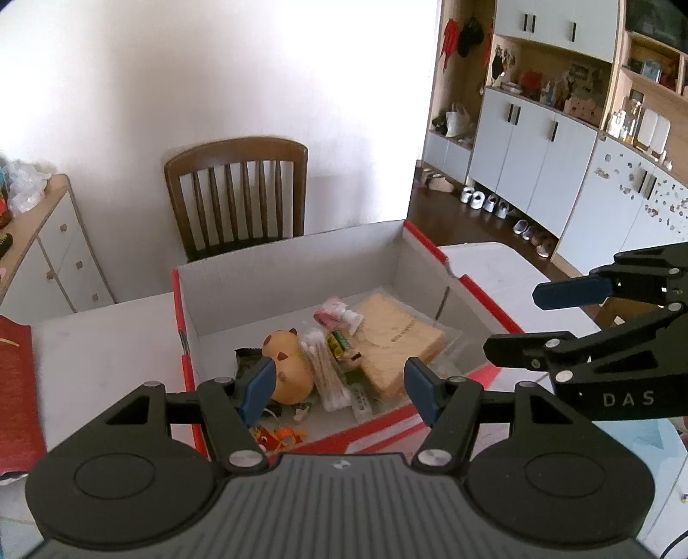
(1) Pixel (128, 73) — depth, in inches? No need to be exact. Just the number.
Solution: 24
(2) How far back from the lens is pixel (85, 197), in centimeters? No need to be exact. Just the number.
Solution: 76
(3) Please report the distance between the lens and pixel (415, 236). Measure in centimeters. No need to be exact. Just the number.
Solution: 37
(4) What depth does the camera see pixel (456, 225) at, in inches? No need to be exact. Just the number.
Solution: 86
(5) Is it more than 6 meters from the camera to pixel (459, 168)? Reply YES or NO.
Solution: NO
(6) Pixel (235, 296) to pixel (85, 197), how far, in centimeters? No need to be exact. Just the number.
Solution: 86
